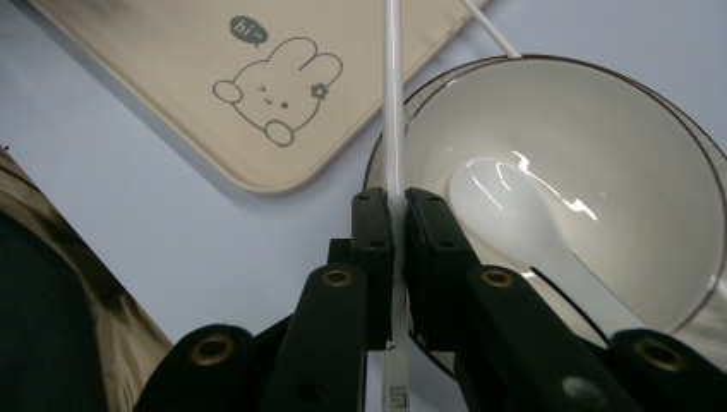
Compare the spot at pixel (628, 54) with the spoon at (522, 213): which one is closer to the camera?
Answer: spoon at (522, 213)
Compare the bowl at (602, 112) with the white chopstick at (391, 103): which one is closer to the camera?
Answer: white chopstick
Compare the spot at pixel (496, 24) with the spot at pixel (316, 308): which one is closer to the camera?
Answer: spot at pixel (316, 308)
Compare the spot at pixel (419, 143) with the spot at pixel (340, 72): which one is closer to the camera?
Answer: spot at pixel (419, 143)
